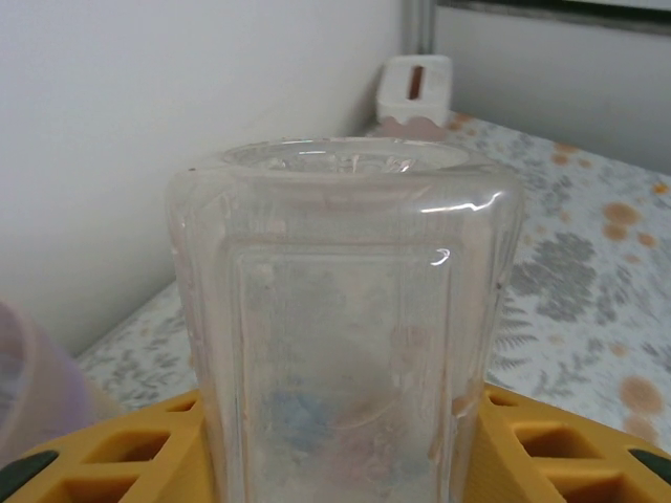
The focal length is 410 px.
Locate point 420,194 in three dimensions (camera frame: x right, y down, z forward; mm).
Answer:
(14, -9, 67)

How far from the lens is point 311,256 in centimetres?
6.7

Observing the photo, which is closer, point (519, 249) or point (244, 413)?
point (244, 413)

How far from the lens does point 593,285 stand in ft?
1.722

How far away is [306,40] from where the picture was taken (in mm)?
670

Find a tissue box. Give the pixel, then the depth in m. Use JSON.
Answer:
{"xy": [416, 86], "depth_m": 0.754}

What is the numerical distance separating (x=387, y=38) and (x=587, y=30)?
13.82 inches

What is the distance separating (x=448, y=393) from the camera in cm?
7.2

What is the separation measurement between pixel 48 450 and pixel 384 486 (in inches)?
2.21

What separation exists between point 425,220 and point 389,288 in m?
0.012

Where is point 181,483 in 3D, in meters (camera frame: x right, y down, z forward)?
(-0.023, 0.036, 0.063)

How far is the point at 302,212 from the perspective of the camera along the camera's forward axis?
0.065 m

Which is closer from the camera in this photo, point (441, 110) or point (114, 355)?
point (114, 355)

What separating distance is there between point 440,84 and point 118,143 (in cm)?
53.9

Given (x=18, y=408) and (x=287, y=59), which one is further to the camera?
(x=287, y=59)

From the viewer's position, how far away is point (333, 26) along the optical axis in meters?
0.701

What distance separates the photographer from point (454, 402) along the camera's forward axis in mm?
73

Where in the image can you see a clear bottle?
[346, 315]

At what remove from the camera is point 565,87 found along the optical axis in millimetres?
769
